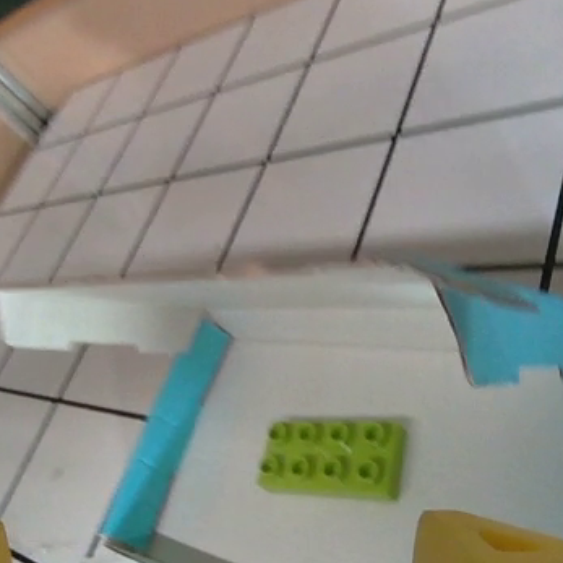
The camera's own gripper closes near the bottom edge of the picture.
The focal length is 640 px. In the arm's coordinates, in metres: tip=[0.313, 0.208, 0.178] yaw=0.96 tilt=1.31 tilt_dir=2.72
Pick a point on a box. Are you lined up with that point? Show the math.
Box: at (395, 343)
Where the gripper would land, going straight down: below the image
Error right in the image ≈ -0.004 m
Error up in the image ≈ 0.159 m
Image right, in the arm's axes = (cos(yaw), sin(yaw)) = (cos(0.96), sin(0.96)) = (0.574, 0.819)
Image up, in the arm's axes = (-sin(yaw), cos(yaw)) = (-0.819, 0.574)
Move = error right × image right + error up × image up = -0.004 × (0.574, 0.819) + 0.159 × (-0.819, 0.574) = (-0.133, 0.088) m
New position = tip + move = (0.313, 0.208) + (-0.133, 0.088) = (0.180, 0.296) m
Length of the move = √((-0.133)² + 0.088²) = 0.159 m
Lined up (within 0.02 m)? 0.159 ≥ 0.02, so no
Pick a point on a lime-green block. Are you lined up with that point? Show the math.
Lime-green block: at (312, 456)
Where the gripper would land, going straight down: below the image
Error right in the image ≈ -0.052 m
Error up in the image ≈ 0.115 m
Image right, in the arm's axes = (cos(yaw), sin(yaw)) = (cos(0.96), sin(0.96)) = (0.574, 0.819)
Image up, in the arm's axes = (-sin(yaw), cos(yaw)) = (-0.819, 0.574)
Move = error right × image right + error up × image up = -0.052 × (0.574, 0.819) + 0.115 × (-0.819, 0.574) = (-0.124, 0.023) m
New position = tip + move = (0.313, 0.208) + (-0.124, 0.023) = (0.189, 0.231) m
Length of the move = √((-0.124)² + 0.023²) = 0.126 m
Lined up (within 0.02 m)? 0.126 ≥ 0.02, so no
